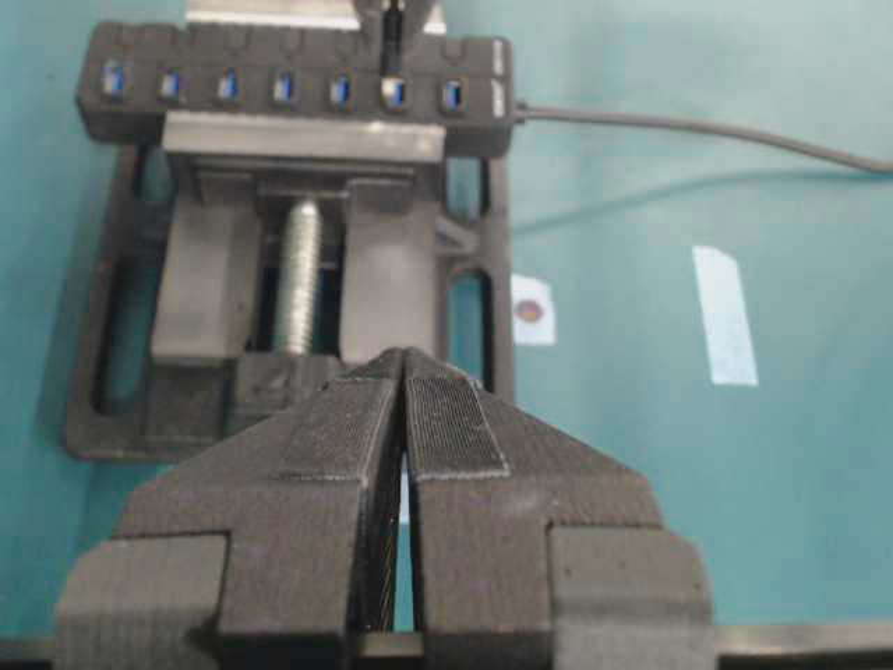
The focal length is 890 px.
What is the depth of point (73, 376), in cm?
30.6
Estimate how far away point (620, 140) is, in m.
0.39
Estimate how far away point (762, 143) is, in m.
0.38
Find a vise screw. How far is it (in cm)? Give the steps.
Pixel: (295, 279)
Opposite edges: (279, 273), (318, 277)
Apparent span = √((318 - 279)² + (277 - 273)²) = 39 px
Real span ≈ 1.3 cm
Depth = focal length × real span / apparent span = 890 × 1.3 / 39 = 29.7 cm
